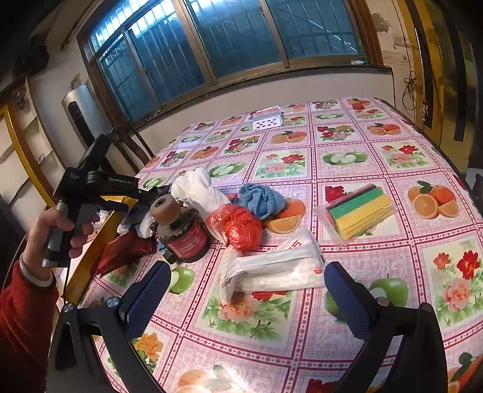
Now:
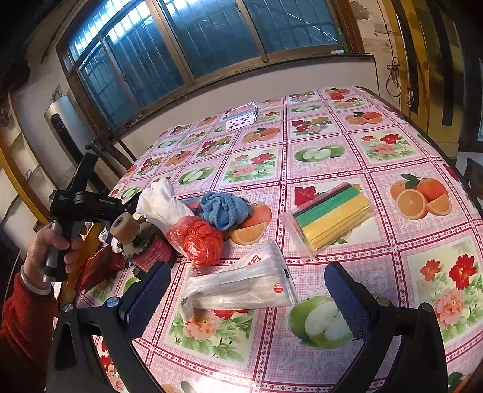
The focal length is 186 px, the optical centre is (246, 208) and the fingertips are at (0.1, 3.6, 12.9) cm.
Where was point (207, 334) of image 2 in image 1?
[245, 316]
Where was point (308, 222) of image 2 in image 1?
[340, 216]
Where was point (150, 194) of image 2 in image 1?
[185, 182]
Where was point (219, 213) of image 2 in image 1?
[259, 203]
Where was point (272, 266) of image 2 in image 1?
[313, 250]
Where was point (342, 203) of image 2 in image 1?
[368, 201]
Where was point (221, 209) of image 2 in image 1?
[261, 199]
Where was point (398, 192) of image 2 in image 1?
[414, 196]
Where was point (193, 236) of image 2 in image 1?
[235, 222]
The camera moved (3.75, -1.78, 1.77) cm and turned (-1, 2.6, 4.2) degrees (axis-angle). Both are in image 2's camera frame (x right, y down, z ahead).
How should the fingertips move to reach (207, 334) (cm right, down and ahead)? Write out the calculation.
Match in image 1: (245, 316)
Lens distortion: too large to triangulate
Estimated depth ≈ 15.0 cm
Right of the camera ≈ -3.8 cm
Down from the camera ≈ 12.4 cm
Offset = (right, down, depth) - fingertips = (-3.8, 12.4, 15.0) - (0.1, 3.6, 12.9) = (-3.9, 8.8, 2.1) cm
Would closing now pinch that exact spot? no
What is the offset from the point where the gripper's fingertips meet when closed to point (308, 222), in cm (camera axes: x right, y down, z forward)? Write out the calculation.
Match in image 1: (340, 216)
Lens distortion: too large to triangulate
Estimated depth ≈ 18.3 cm
Right of the camera ≈ 6.4 cm
Down from the camera ≈ 1.5 cm
Offset = (right, down, depth) - fingertips = (6.4, 1.5, 18.3) - (0.1, 3.6, 12.9) = (6.3, -2.1, 5.4) cm
Would closing now pinch that exact spot? no
